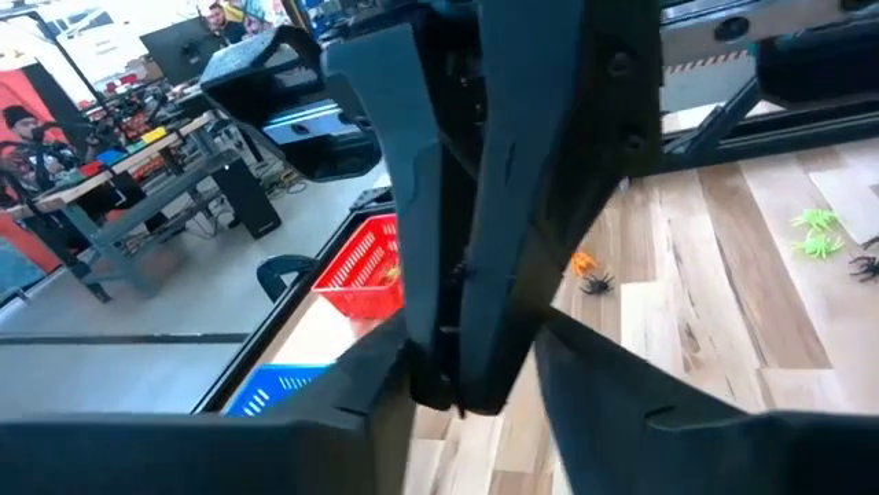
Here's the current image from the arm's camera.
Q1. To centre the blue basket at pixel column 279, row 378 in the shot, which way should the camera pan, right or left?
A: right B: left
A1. B

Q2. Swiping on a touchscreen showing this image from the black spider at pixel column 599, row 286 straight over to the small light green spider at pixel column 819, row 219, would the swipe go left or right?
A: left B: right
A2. B

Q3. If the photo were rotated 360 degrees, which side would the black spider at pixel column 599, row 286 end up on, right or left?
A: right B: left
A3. A

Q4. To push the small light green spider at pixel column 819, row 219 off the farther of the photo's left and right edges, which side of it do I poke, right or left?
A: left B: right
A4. B

